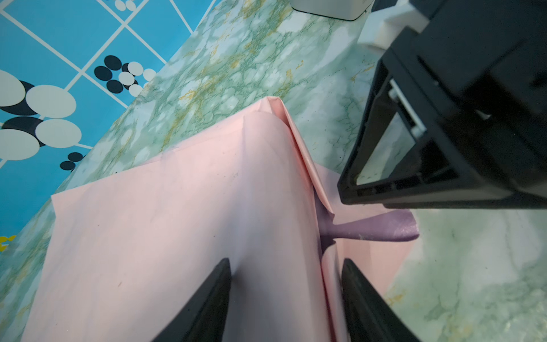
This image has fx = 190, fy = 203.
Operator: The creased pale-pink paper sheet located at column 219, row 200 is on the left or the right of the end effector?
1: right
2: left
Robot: 2: left
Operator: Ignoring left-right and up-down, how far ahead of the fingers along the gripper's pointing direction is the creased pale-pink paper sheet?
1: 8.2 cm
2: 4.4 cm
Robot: 2: 4.4 cm
